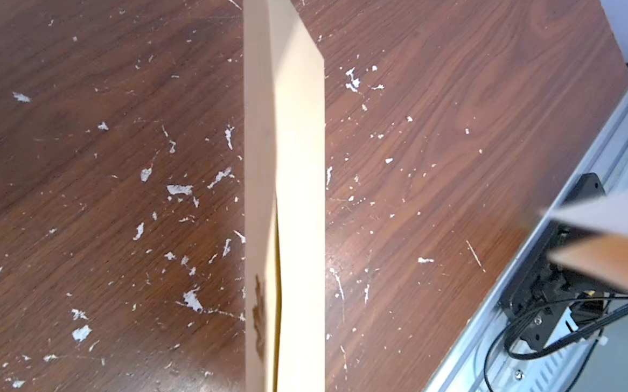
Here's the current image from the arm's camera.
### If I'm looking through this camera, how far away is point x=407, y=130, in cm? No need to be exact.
34 centimeters

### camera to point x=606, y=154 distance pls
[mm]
510 millimeters

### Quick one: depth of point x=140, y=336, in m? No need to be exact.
0.21 meters

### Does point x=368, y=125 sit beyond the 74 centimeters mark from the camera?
no

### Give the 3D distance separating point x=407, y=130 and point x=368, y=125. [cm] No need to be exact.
4 centimeters

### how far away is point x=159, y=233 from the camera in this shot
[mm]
220 millimeters

